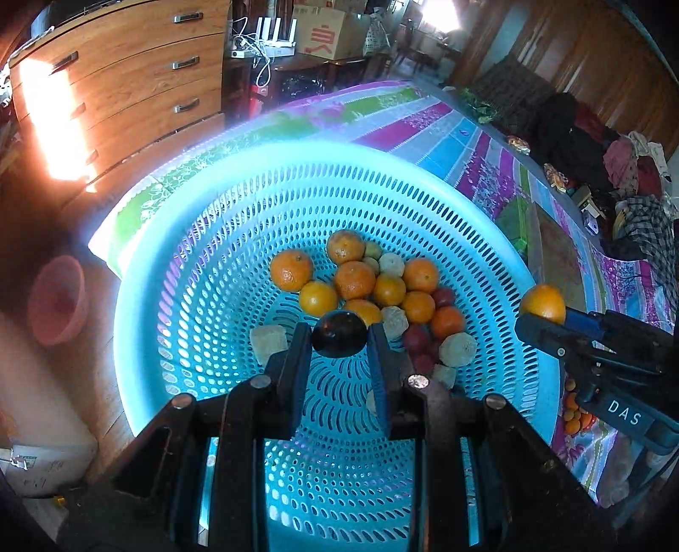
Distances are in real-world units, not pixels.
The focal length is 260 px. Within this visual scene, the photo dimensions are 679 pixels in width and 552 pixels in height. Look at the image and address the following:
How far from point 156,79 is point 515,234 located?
104.7cm

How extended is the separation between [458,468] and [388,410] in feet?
0.096

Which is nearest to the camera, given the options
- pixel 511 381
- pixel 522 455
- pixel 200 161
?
pixel 522 455

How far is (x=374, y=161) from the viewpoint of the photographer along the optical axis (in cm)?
25.1

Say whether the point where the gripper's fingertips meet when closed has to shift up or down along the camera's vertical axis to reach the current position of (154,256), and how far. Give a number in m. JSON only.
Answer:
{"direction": "up", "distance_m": 0.041}

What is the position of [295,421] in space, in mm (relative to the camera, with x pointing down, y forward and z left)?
(48, 71, 13)

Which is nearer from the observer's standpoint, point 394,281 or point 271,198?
point 271,198

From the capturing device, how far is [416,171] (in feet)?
0.854

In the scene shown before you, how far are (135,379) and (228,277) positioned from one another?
0.136m

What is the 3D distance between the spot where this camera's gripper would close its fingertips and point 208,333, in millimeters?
109

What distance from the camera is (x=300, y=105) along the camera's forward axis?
461 millimetres

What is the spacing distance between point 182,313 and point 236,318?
2.86 inches

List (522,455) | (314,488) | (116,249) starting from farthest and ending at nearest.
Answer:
1. (116,249)
2. (314,488)
3. (522,455)

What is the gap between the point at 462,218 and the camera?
26.2 centimetres

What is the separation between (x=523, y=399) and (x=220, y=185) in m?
0.305

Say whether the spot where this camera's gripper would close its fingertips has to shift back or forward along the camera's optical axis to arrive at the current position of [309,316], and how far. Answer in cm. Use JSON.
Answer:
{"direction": "forward", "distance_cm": 11.0}

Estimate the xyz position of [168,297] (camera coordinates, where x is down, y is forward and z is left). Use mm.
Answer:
(16, 125, 96)

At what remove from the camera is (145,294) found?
104 millimetres

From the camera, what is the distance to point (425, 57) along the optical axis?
10.207 ft

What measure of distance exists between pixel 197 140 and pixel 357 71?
1.153 metres

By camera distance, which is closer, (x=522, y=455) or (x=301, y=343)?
(x=522, y=455)

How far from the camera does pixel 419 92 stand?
2.617ft

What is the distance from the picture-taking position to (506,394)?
187 millimetres

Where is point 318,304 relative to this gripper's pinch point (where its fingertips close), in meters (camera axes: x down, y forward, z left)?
(-0.004, 0.093, 0.015)

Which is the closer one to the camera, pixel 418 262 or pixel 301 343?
pixel 301 343

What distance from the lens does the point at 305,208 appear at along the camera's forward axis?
255mm

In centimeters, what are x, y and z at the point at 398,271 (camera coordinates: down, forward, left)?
(0.3, 28.1, -6.8)
